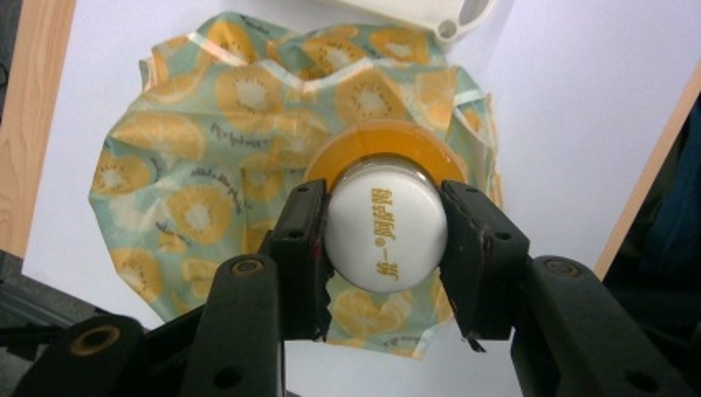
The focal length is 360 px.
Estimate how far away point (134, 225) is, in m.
0.243
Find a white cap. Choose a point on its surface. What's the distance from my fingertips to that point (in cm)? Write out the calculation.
Where the fingertips would meet: at (381, 222), depth ~ 11.4 cm
White cap: at (386, 237), depth ~ 9.2 cm
Forward = object depth - fingertip depth = 9.2 - 11.4 = -2.2 cm
Right of the fingertips ~ 0.0 cm
Down from the fingertips ~ 0.2 cm
Straight-line distance = sqrt(forward**2 + right**2 + down**2) = sqrt((-2.2)**2 + 0.0**2 + 0.2**2) = 2.2 cm
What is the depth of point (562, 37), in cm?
26.9
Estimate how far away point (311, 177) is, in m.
0.130
